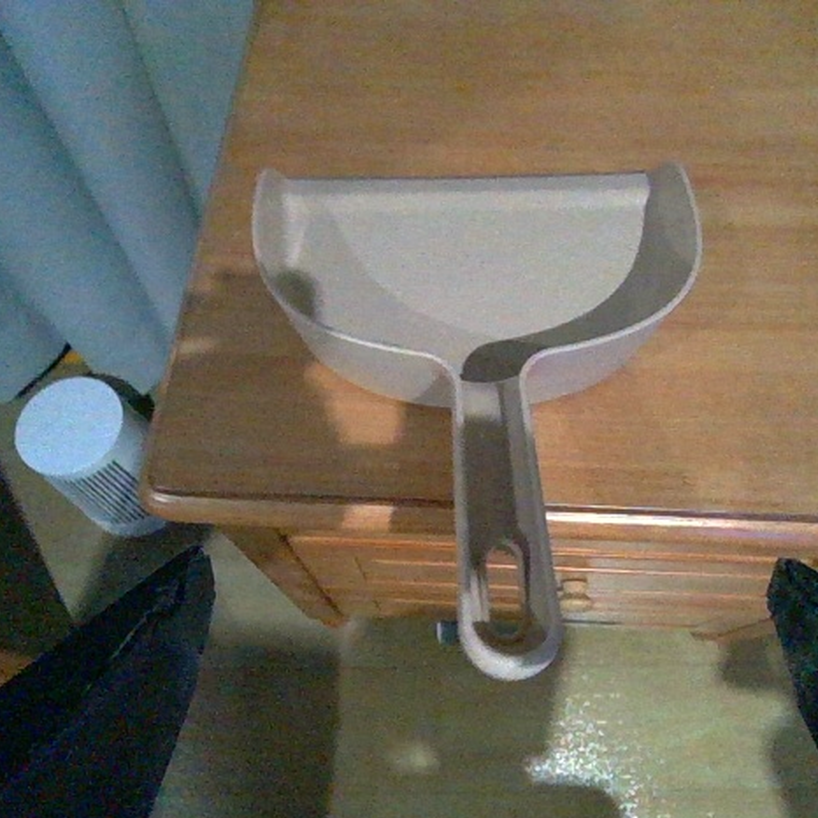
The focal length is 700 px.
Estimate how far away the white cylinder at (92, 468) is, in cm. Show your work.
Real size ≈ 11.7 cm
Opposite edges: (67, 499), (138, 412)
Size in the image = √((138 - 67)² + (499 - 412)²) = 112 px
Depth = focal length × real size / size in the image = 700 × 11.7 / 112 = 73.1 cm
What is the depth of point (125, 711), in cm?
7.3
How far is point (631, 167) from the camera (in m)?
0.413
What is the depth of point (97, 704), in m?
0.070
